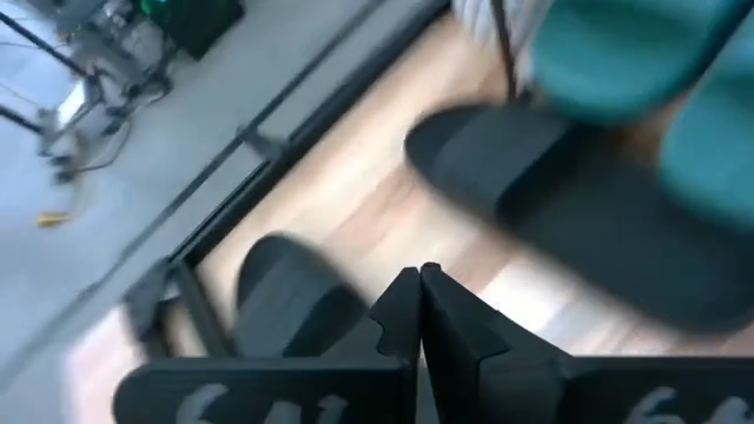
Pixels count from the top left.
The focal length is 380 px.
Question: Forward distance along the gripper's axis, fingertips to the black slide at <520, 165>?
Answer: about 12.4 cm

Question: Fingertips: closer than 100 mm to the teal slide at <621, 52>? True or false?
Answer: false

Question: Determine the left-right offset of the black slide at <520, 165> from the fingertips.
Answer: right by 7.1 cm

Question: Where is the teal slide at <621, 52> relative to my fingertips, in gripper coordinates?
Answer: right by 13.3 cm, then up by 7.1 cm, then forward by 14.8 cm

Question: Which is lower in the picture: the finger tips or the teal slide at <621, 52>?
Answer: the finger tips

